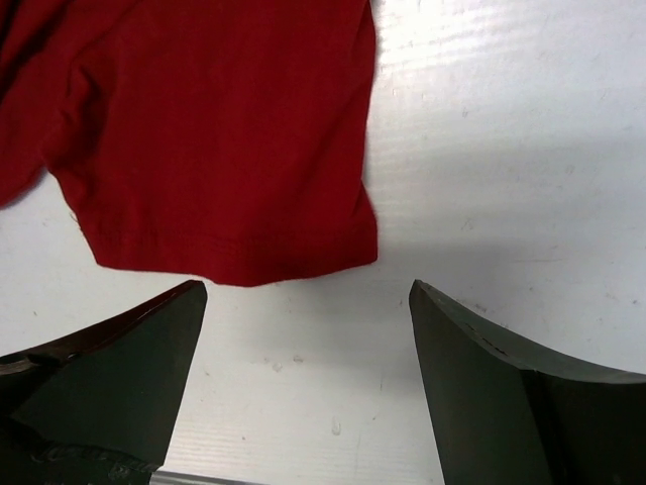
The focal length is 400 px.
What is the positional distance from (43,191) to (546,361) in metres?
0.266

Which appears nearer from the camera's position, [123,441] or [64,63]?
[123,441]

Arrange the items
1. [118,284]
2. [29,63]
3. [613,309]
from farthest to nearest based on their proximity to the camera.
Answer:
[118,284]
[29,63]
[613,309]

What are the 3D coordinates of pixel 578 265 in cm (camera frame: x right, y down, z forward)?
(11.5, 0.7, 17.7)

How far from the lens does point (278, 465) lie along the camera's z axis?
265 millimetres

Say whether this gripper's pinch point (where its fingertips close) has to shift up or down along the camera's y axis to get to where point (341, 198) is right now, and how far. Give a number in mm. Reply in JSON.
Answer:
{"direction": "up", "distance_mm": 40}

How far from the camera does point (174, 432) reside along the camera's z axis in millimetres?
278

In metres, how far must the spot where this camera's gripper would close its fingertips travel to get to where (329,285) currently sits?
0.061

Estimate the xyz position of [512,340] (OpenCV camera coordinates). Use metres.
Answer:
(0.044, 0.021, 0.091)

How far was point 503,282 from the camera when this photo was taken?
0.614ft

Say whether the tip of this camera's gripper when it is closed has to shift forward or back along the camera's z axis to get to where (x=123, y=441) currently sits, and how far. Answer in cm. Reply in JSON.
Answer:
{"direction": "back", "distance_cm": 5.8}

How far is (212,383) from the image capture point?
9.96 inches

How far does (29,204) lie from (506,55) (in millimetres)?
269

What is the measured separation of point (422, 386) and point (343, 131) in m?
0.142

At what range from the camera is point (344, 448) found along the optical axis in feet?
0.808

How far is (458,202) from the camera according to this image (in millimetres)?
179

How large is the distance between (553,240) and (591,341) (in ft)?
0.181

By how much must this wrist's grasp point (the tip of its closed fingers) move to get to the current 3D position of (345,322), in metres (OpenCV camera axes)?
(0.018, 0.024, 0.065)

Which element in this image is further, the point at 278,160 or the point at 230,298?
the point at 230,298

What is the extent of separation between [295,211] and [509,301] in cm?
11.2

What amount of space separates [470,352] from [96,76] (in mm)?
211

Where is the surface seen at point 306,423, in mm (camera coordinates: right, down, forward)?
(-11, 110, 247)

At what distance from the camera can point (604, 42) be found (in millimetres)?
147

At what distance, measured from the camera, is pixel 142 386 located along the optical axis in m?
0.101

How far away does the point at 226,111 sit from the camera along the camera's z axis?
0.186 m

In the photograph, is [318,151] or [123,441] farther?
[318,151]

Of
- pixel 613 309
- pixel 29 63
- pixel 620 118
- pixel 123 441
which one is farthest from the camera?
pixel 29 63
